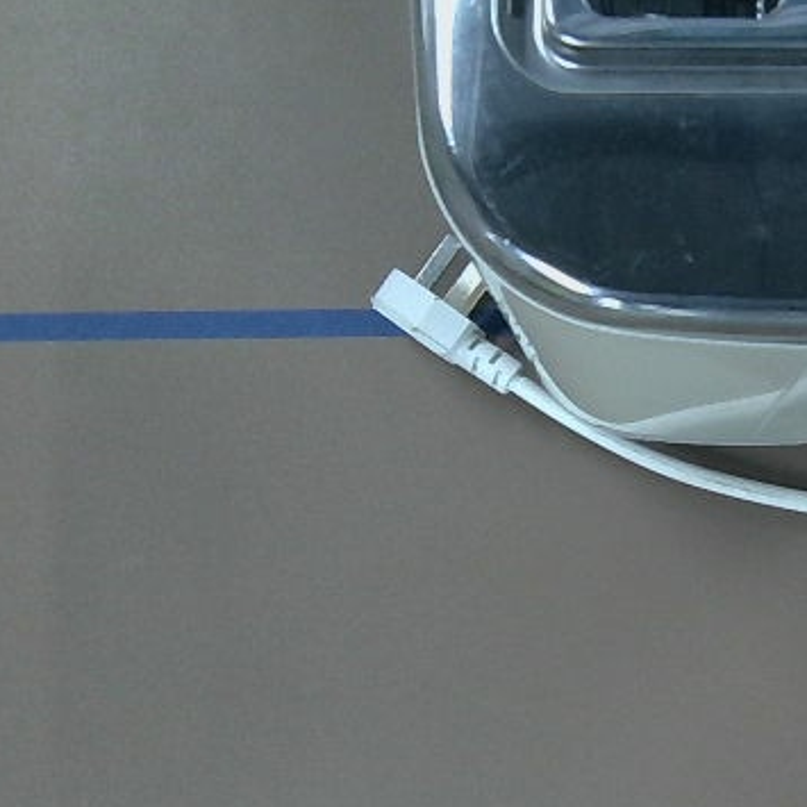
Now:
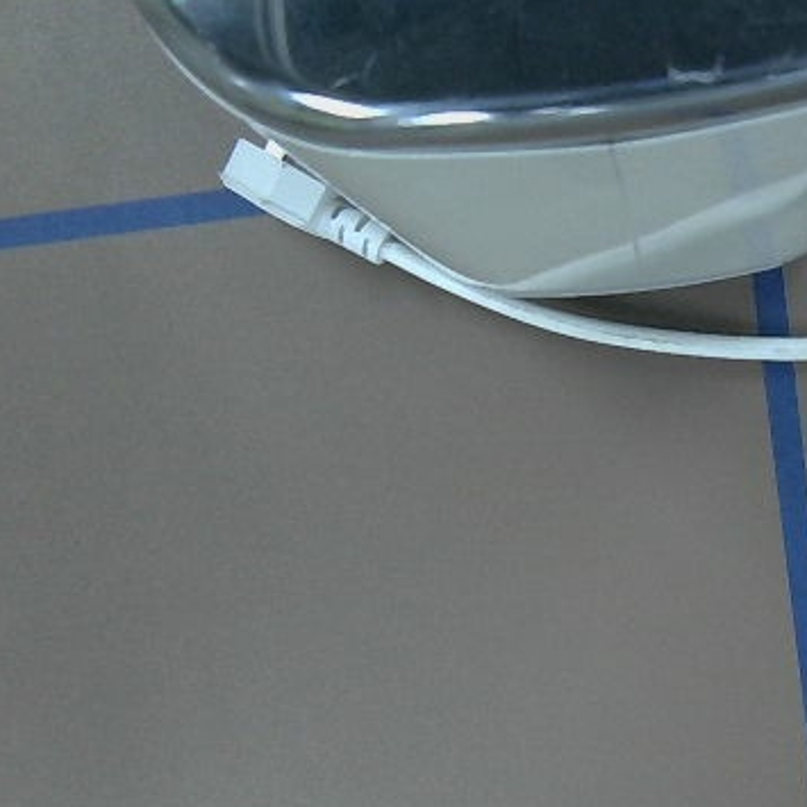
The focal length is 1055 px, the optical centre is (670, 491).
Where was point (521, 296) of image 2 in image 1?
[632, 438]
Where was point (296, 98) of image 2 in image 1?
[569, 281]
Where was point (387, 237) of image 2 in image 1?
[518, 372]
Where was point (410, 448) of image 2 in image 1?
[506, 564]
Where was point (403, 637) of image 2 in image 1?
[477, 743]
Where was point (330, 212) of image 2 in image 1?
[469, 344]
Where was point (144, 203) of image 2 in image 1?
[290, 313]
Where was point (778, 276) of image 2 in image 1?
out of view
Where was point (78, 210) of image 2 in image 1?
[227, 312]
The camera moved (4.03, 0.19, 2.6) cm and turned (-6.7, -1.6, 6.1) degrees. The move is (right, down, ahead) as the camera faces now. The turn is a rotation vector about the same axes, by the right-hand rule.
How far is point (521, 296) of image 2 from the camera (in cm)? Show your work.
Same point in image 1: (632, 438)
Lens distortion: small
With the camera's turn undone = (632, 438) rotated by (6.7, 1.6, -6.1) degrees = (649, 316)
Shift in x = 649 - 521 = 128 px
Pixels from centre = 649 - 670 = -21 px
Depth = (focal length · move right - pixels from centre · move ahead) / shift = (1055 · 4.03 - (-21) · 2.6) / 128 = (4251.65 - (-54.6)) / 128 = 4306.25 / 128 = 33.6 cm
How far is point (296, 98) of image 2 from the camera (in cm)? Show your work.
Same point in image 1: (569, 281)
Lens distortion: small
With the camera's turn undone = (569, 281) rotated by (6.7, 1.6, -6.1) degrees = (567, 161)
Shift in x = 567 - 296 = 271 px
Pixels from centre = 567 - 670 = -103 px
Depth = (focal length · move right - pixels from centre · move ahead) / shift = (1055 · 4.03 - (-103) · 2.6) / 271 = (4251.65 - (-267.8)) / 271 = 4519.45 / 271 = 16.7 cm
